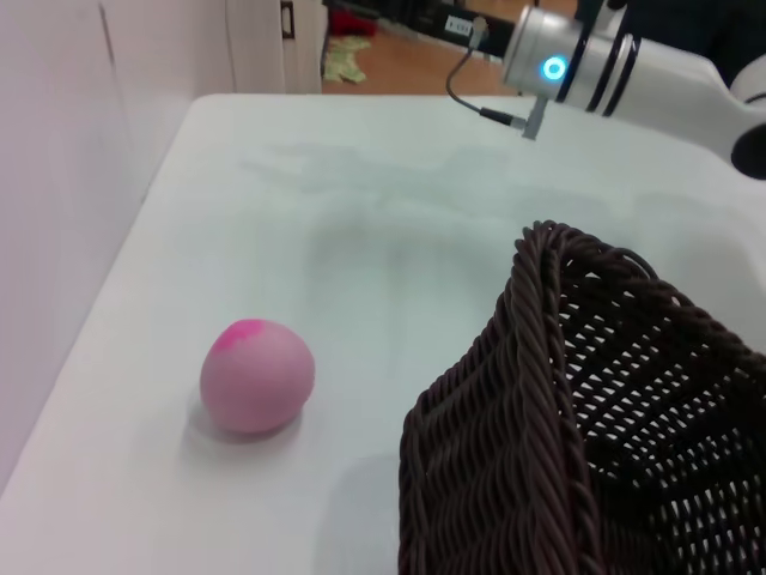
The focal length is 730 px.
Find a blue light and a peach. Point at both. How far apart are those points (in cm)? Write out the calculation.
Blue light: at (554, 68), depth ≈ 47.7 cm
Peach: at (254, 375), depth ≈ 39.7 cm
Offset across the image ≈ 26.3 cm
Depth offset = 47.7 - 39.7 = 8.0 cm
Distance = √(offset across the image² + depth offset²) = √(26.3² + 8.0²) = 27.5 cm
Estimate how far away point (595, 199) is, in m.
0.663
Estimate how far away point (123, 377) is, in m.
0.479
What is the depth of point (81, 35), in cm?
47.1
